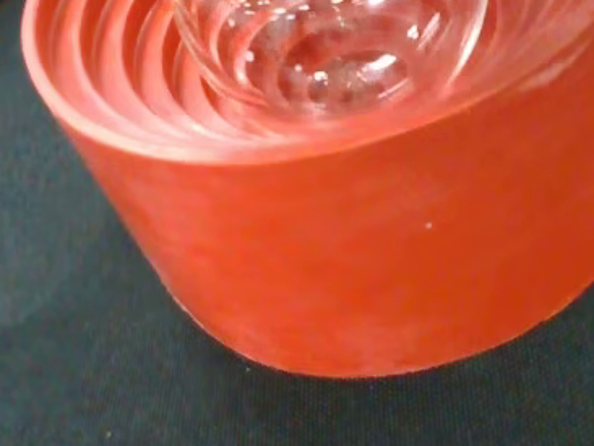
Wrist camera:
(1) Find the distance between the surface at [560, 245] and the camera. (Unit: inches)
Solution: 5.6 inches
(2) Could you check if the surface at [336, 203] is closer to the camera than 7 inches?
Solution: yes
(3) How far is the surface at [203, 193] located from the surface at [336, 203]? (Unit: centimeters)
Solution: 1.7 centimeters
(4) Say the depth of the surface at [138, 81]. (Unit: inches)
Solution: 6.1 inches
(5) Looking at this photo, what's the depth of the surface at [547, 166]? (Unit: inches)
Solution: 5.1 inches
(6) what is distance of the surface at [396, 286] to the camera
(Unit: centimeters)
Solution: 13.6 centimeters
